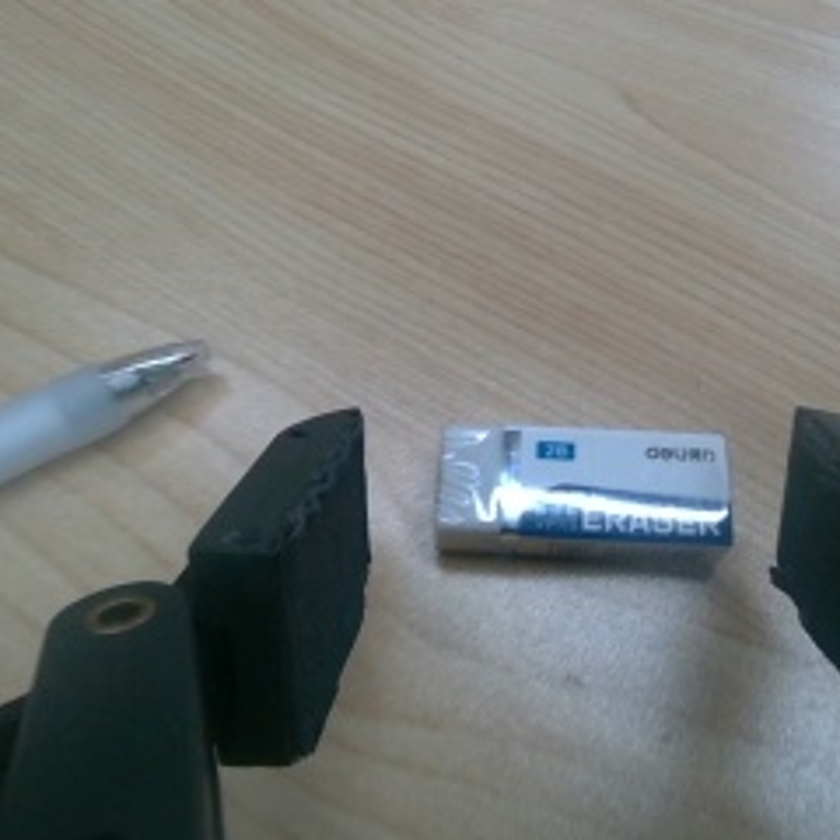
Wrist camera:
How wide do my fingers need to spread to hold the eraser at (554, 491)? I need it in centimeters. Answer in JSON.
=> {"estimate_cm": 1.9}
How far off is the eraser at (554, 491) from whoever took this picture? I need it in centimeters. Answer in JSON.
=> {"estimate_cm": 11.3}
Before I go further, how long is the eraser at (554, 491)? I need it in centimeters. Answer in JSON.
=> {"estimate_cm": 4.3}
